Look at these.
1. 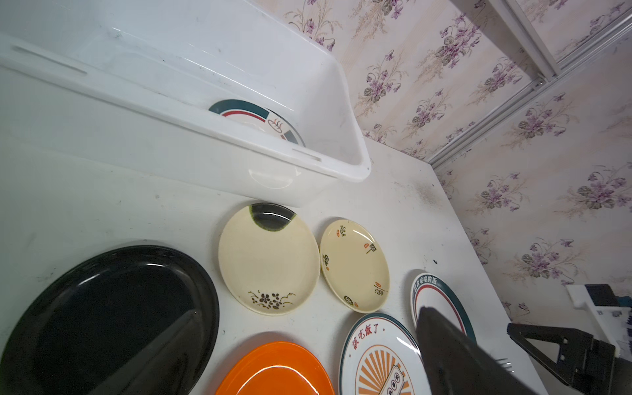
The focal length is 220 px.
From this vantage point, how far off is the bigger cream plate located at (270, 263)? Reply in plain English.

The camera's distance to the bigger cream plate located at (270, 263) comes out to 31.8 centimetres.

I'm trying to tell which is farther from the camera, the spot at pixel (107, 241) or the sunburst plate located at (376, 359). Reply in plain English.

Of the spot at pixel (107, 241) and the sunburst plate located at (376, 359), the one with the larger depth is the sunburst plate located at (376, 359).

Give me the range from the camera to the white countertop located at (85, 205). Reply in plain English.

The distance between the lens and the white countertop located at (85, 205) is 23.9 centimetres.

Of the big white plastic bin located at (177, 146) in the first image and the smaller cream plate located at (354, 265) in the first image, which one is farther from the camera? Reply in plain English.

Depth comparison of the smaller cream plate located at (354, 265) in the first image and the big white plastic bin located at (177, 146) in the first image: the farther is the smaller cream plate.

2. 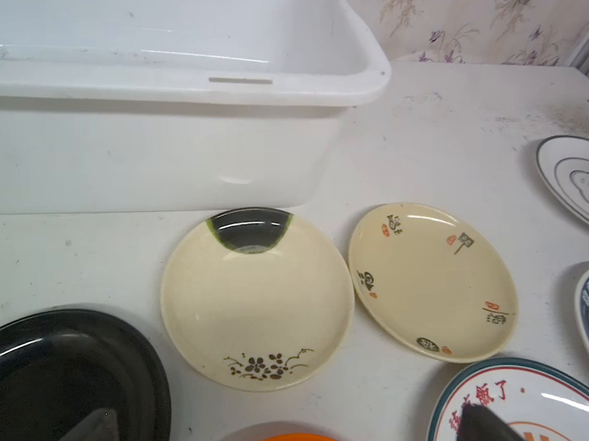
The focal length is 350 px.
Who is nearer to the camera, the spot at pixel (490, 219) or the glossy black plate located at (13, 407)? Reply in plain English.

Between the glossy black plate located at (13, 407) and the spot at pixel (490, 219), the nearer to the camera turns out to be the glossy black plate located at (13, 407).

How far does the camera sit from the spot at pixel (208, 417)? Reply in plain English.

The spot at pixel (208, 417) sits 23.1 centimetres from the camera.

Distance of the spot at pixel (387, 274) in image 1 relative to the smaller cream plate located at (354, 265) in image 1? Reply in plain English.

In the real scene, the smaller cream plate located at (354, 265) in image 1 and the spot at pixel (387, 274) in image 1 are separated by 6.6 centimetres, point to point.

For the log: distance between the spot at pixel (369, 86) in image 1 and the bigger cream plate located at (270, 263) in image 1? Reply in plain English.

The 3D distance between the spot at pixel (369, 86) in image 1 and the bigger cream plate located at (270, 263) in image 1 comes to 52.5 centimetres.

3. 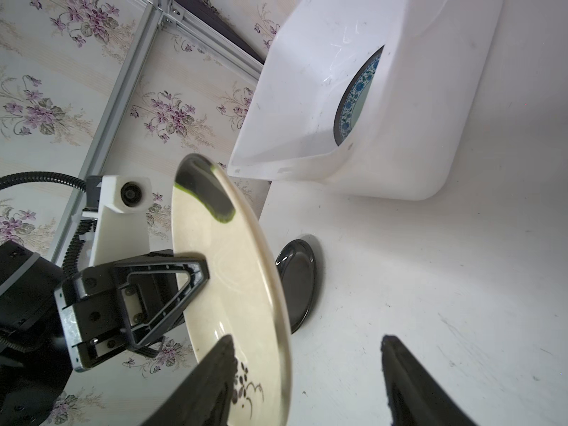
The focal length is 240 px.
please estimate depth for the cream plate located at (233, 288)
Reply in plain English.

The camera is separated from the cream plate located at (233, 288) by 15.9 centimetres.

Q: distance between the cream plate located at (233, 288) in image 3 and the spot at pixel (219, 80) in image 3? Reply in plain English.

The cream plate located at (233, 288) in image 3 and the spot at pixel (219, 80) in image 3 sit about 65.8 centimetres from each other.

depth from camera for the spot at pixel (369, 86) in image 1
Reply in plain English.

The range from the camera to the spot at pixel (369, 86) in image 1 is 61.5 centimetres.

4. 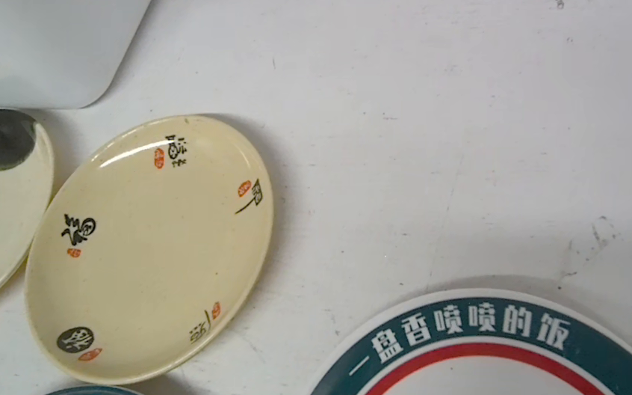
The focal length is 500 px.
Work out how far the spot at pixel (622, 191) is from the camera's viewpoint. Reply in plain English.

The distance between the lens and the spot at pixel (622, 191) is 23.6 centimetres.

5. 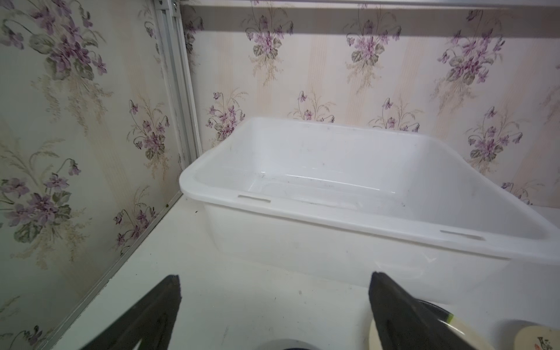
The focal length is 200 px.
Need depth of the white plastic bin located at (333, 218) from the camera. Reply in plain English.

Measured from the camera, the white plastic bin located at (333, 218) is 20.2 centimetres away.

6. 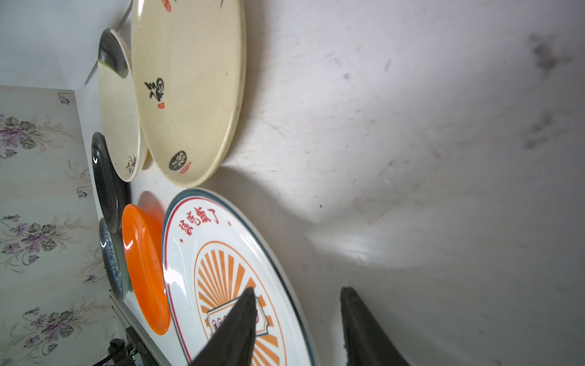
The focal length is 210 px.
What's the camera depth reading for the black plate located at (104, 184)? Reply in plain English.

The image puts the black plate located at (104, 184) at a depth of 36.2 centimetres.

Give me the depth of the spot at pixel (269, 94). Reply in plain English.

The spot at pixel (269, 94) has a depth from the camera of 10.5 centimetres.

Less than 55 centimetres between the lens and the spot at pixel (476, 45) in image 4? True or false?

true

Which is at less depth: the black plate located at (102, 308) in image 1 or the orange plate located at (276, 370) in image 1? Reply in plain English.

The black plate located at (102, 308) in image 1 and the orange plate located at (276, 370) in image 1 differ in depth, and the closer of them is the black plate.

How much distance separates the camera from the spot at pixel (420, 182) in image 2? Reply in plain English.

The spot at pixel (420, 182) in image 2 is at a depth of 41.1 centimetres.

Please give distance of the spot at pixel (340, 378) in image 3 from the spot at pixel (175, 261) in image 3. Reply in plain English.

The vector from the spot at pixel (340, 378) in image 3 to the spot at pixel (175, 261) in image 3 has a length of 23.5 centimetres.

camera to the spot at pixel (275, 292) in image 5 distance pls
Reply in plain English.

The distance from the camera to the spot at pixel (275, 292) in image 5 is 28.3 centimetres.

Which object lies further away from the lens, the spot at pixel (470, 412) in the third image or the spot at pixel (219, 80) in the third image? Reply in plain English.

Comparing how far the spot at pixel (470, 412) in the third image and the spot at pixel (219, 80) in the third image are from the camera, the farther is the spot at pixel (219, 80) in the third image.

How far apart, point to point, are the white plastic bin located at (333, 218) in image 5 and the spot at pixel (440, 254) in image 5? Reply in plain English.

The real-world distance between the white plastic bin located at (333, 218) in image 5 and the spot at pixel (440, 254) in image 5 is approximately 13.3 centimetres.

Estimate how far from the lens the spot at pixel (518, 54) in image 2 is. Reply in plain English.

The spot at pixel (518, 54) in image 2 sits 68.9 centimetres from the camera.

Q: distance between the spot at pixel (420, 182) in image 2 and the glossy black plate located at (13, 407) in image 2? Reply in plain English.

The distance separating the spot at pixel (420, 182) in image 2 and the glossy black plate located at (13, 407) in image 2 is roughly 40.5 centimetres.

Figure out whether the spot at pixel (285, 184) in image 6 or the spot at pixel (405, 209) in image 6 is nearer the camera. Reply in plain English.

Between the spot at pixel (405, 209) in image 6 and the spot at pixel (285, 184) in image 6, the one more in the foreground is the spot at pixel (405, 209) in image 6.

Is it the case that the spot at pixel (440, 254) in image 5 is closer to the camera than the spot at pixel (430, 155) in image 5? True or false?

true

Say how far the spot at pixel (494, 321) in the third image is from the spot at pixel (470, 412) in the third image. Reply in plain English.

The distance separating the spot at pixel (494, 321) in the third image and the spot at pixel (470, 412) in the third image is roughly 6.8 centimetres.

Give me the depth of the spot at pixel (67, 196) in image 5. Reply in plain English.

The estimated depth of the spot at pixel (67, 196) in image 5 from the camera is 28.2 centimetres.

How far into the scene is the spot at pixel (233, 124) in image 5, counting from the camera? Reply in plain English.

In camera coordinates, the spot at pixel (233, 124) in image 5 has a depth of 56.0 centimetres.

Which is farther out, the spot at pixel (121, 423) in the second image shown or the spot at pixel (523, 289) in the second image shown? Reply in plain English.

From the camera's viewpoint, the farther of the spot at pixel (121, 423) in the second image shown and the spot at pixel (523, 289) in the second image shown is the spot at pixel (523, 289) in the second image shown.

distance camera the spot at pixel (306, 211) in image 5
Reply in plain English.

Seen from the camera, the spot at pixel (306, 211) in image 5 lies at a depth of 20.9 centimetres.

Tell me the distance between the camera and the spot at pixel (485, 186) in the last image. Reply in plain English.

Looking through the camera, the spot at pixel (485, 186) in the last image is about 6.1 centimetres away.

